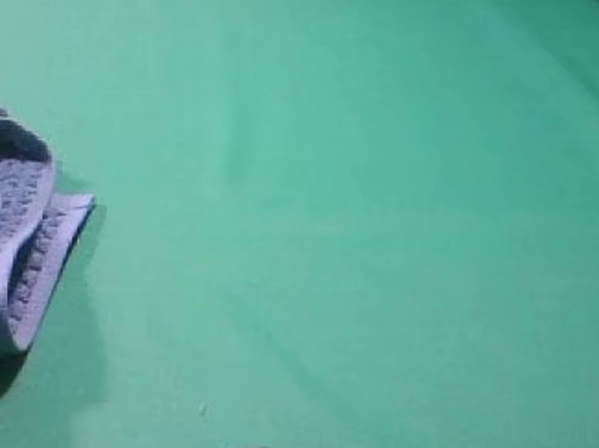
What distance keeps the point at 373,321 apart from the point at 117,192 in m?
0.139

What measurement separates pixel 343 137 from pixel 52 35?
0.207 meters

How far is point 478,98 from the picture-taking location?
48.7cm

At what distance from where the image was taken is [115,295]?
0.351 metres

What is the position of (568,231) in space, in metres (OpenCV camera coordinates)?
(0.114, 0.003, 0.391)

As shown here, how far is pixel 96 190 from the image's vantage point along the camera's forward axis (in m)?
0.410

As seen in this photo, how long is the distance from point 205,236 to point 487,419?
0.143m

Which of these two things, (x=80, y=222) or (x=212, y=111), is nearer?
(x=80, y=222)

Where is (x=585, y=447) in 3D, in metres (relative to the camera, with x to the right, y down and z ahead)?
(0.092, 0.072, 0.293)

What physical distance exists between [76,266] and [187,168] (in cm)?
8.4

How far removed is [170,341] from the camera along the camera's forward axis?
1.083 ft

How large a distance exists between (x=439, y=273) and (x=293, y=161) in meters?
0.104

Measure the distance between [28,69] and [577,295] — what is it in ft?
1.061

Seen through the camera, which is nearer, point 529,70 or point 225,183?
point 225,183

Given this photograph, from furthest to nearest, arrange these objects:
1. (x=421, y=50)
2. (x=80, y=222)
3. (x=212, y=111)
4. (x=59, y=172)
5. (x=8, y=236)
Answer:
(x=421, y=50) > (x=212, y=111) > (x=59, y=172) > (x=80, y=222) > (x=8, y=236)

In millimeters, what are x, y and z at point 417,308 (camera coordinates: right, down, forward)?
(45, 33, 348)

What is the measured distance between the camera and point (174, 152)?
0.440 metres

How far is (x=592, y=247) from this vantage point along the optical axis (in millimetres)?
381

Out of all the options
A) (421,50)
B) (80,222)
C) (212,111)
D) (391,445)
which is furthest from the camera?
(421,50)

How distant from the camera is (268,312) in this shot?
344 millimetres

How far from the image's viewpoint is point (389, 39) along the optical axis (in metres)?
0.549

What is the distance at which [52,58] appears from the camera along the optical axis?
52.4cm

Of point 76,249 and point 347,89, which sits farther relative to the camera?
point 347,89
